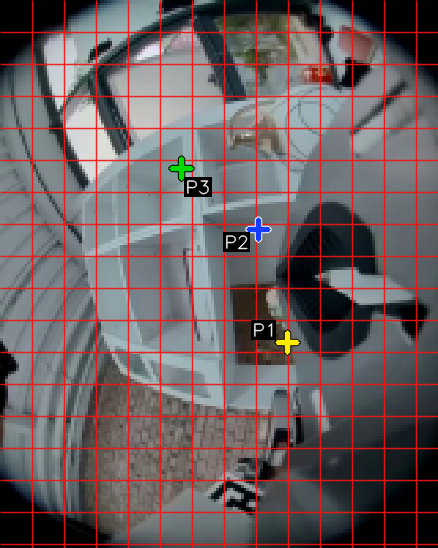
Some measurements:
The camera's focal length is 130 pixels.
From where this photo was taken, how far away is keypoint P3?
42.4 centimeters
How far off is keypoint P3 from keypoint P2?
61.8 centimeters
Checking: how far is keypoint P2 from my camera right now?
84.9 centimeters
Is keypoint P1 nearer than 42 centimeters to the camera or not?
no
